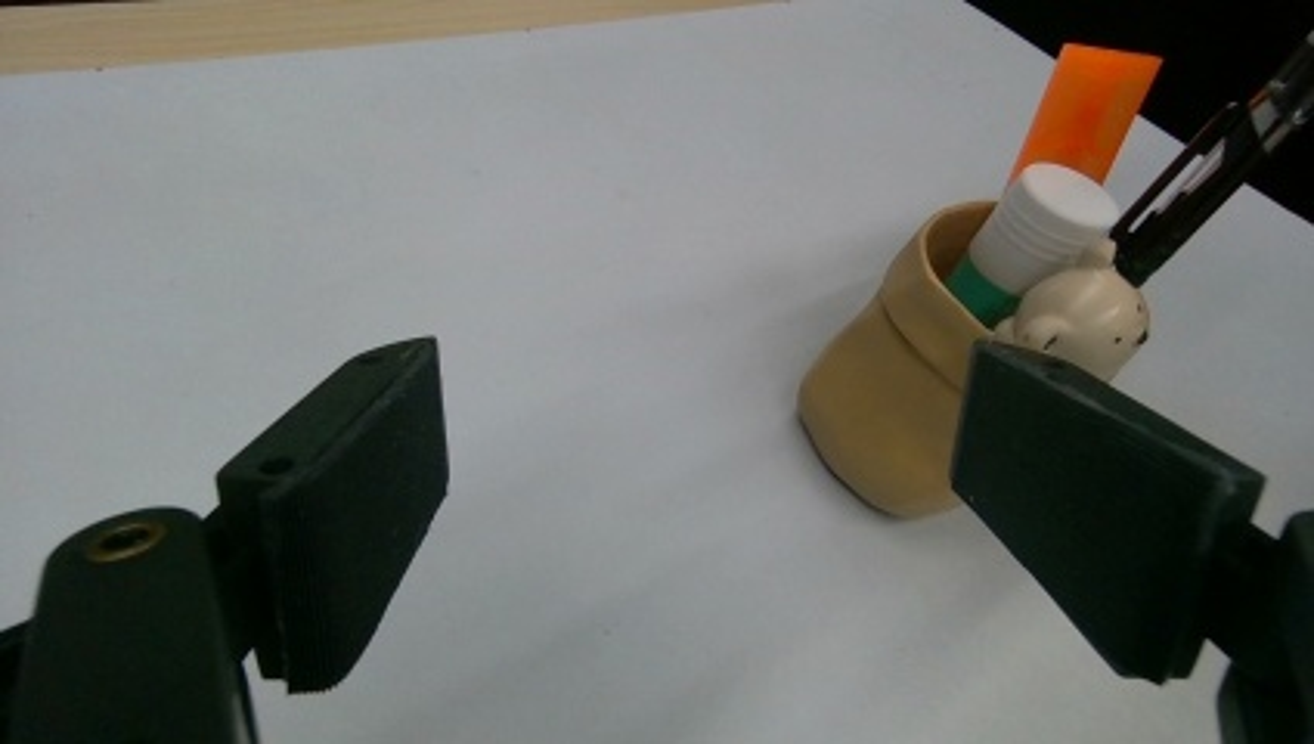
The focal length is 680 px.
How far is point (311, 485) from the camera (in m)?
0.066
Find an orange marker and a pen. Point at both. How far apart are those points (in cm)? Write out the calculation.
Orange marker: pixel (1101, 79), depth ≈ 18.4 cm
Pen: pixel (1238, 141), depth ≈ 16.1 cm
Gap in the image plane ≈ 3.1 cm
Depth gap = 18.4 - 16.1 = 2.3 cm
Total distance = √(gap in the image plane² + depth gap²) = √(3.1² + 2.3²) = 3.9 cm
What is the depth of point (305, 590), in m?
0.067
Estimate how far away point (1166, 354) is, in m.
0.314
